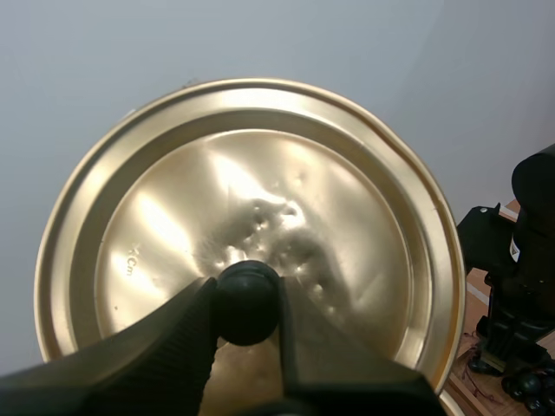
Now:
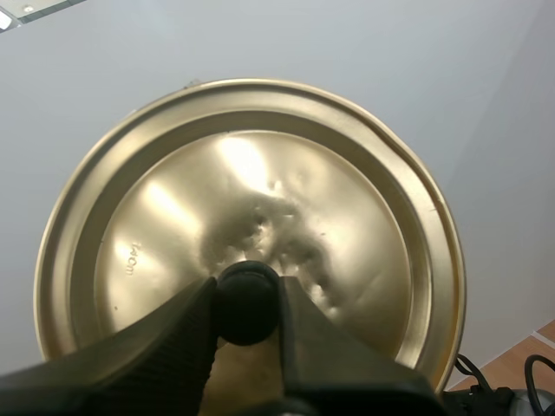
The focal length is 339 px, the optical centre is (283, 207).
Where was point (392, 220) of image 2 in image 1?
moved
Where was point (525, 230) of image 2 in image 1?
[511, 93]
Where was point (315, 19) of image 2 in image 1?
out of view
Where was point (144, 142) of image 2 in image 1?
moved
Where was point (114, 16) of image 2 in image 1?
out of view
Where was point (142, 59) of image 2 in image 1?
out of view
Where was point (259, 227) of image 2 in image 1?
moved
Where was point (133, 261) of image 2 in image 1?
moved
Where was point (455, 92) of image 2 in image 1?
out of view
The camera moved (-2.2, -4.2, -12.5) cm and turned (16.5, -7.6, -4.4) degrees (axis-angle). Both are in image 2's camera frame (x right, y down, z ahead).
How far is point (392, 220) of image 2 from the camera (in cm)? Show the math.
Same point in image 1: it moved, so can't triangulate
Depth ≈ 15.0 cm
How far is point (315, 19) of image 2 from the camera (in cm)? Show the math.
Same point in image 1: out of view, so can't triangulate
Depth ≈ 44.6 cm
